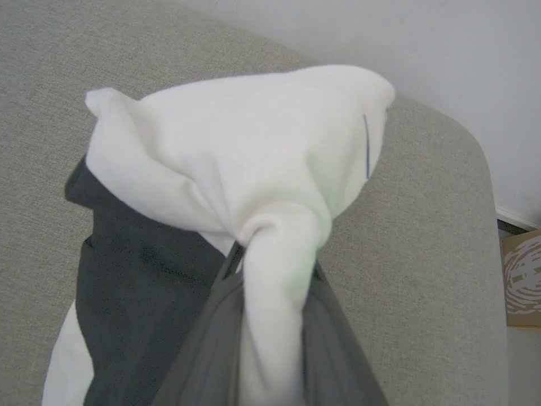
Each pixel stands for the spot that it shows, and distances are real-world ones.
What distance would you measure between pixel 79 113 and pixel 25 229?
101 millimetres

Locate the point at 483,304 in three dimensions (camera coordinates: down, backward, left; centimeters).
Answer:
(10.3, -27.5, -21.6)

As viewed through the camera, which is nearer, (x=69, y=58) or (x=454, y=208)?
(x=69, y=58)

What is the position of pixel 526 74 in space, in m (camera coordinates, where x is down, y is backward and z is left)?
(-0.193, -0.396, -0.384)

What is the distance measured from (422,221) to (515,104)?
13.77 inches

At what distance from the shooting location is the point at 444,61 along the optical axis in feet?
1.365

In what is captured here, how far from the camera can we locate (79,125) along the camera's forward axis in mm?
223

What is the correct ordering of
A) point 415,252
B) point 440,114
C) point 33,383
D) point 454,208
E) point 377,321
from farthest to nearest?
point 440,114 → point 454,208 → point 415,252 → point 377,321 → point 33,383

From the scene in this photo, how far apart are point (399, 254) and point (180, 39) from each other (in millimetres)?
313

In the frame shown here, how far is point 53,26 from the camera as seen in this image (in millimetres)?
256

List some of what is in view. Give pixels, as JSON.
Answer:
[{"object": "garment", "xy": [250, 147]}]

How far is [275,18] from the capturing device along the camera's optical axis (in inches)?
16.65

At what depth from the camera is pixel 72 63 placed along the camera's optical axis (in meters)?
0.244

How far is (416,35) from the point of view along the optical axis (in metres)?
0.394

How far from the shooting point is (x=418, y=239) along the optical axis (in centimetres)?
27.5

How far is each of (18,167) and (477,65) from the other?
0.571m

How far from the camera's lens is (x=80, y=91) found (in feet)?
0.771
